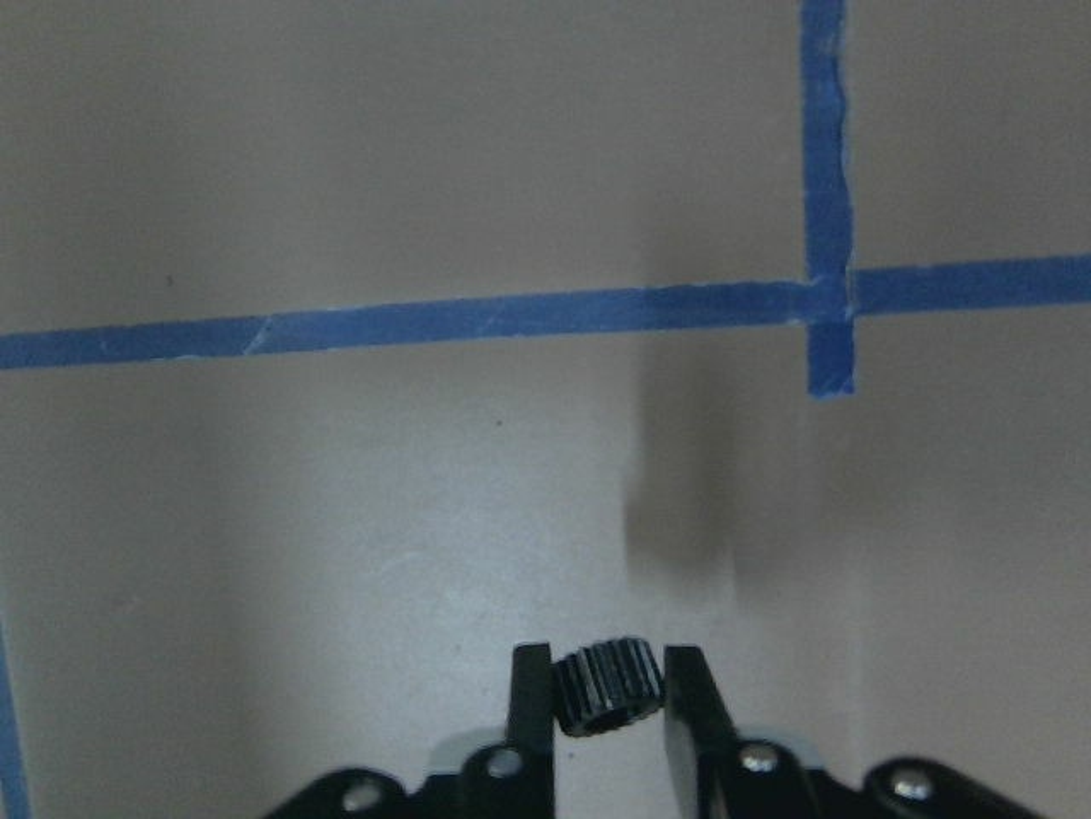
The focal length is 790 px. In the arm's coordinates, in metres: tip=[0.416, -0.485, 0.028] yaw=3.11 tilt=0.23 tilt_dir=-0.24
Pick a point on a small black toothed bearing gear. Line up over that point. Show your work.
Small black toothed bearing gear: pixel (607, 683)
Going straight down, the gripper lands at: (607, 695)
Error right in the picture ≈ 0.004 m
Error up in the picture ≈ 0.012 m
Picture right, in the arm's axes = (cos(yaw), sin(yaw)) = (cos(3.11), sin(3.11)) = (-1.000, 0.032)
Picture up, in the arm's axes = (-sin(yaw), cos(yaw)) = (-0.032, -1.000)
Move = error right × picture right + error up × picture up = 0.004 × (-1.000, 0.032) + 0.012 × (-0.032, -1.000) = (-0.004, -0.012) m
New position = tip + move = (0.416, -0.485) + (-0.004, -0.012) = (0.412, -0.497) m
Distance to move = √((-0.004)² + (-0.012)²) = 0.013 m
Lined up before the move (within 0.02 m)? 0.013 < 0.02, so yes
